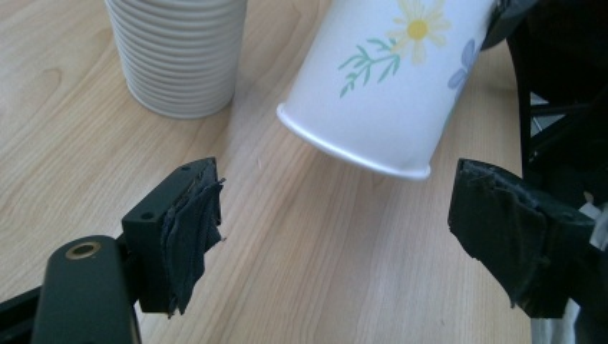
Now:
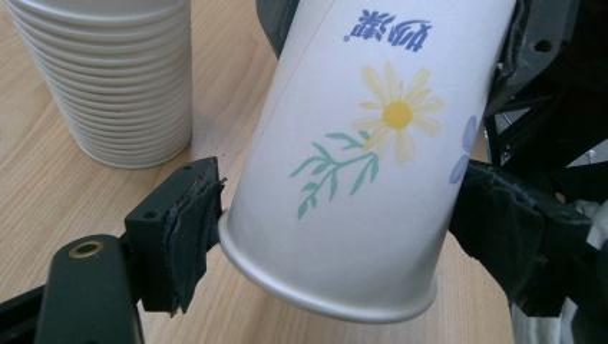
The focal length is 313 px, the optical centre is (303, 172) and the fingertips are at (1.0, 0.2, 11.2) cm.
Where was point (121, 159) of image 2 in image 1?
[168, 108]
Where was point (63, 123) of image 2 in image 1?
[118, 69]
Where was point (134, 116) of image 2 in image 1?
[187, 64]
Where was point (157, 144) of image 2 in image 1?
[203, 96]
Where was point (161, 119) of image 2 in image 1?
[211, 70]
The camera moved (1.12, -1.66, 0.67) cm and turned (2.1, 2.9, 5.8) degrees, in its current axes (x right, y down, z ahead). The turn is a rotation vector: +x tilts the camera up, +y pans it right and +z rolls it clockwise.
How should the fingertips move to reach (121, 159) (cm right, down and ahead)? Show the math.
Match in image 1: (168, 108)
Lens distortion: small
Without the rotation = (168, 108) rotated by (-2.1, -2.9, -5.8) degrees = (144, 133)
Parallax in y = 133 - 159 = -26 px
Pixels from centre = 133 - 172 = -39 px
Depth = (focal length · move down - pixels from centre · move ahead) / parallax = (313 · (-1.66) - (-39) · 0.67) / (-26) = (-519.58 - (-26.13)) / (-26) = -493.45 / (-26) = 19.0 cm
Right of the camera ≈ -11.2 cm
Down from the camera ≈ -0.8 cm
From the fingertips = (right, down, depth) - fingertips = (-11.2, -0.8, 19.0) - (1.0, 0.2, 11.2) = (-12.2, -1.0, 7.8) cm
Would the fingertips close on that exact spot? no
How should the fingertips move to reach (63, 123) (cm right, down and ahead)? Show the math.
Match in image 1: (118, 69)
Lens distortion: small
Without the rotation = (118, 69) rotated by (-2.1, -2.9, -5.8) degrees = (89, 99)
Parallax in x = 89 - 63 = 26 px
Pixels from centre = 89 - 303 = -214 px
Depth = (focal length · move right - pixels from centre · move ahead) / parallax = (313 · 1.12 - (-214) · 0.67) / 26 = (350.56 - (-143.38)) / 26 = 493.94 / 26 = 19.0 cm
Right of the camera ≈ -14.8 cm
Down from the camera ≈ -3.0 cm
From the fingertips = (right, down, depth) - fingertips = (-14.8, -3.0, 19.0) - (1.0, 0.2, 11.2) = (-15.8, -3.2, 7.8) cm
Would the fingertips close on that exact spot? no
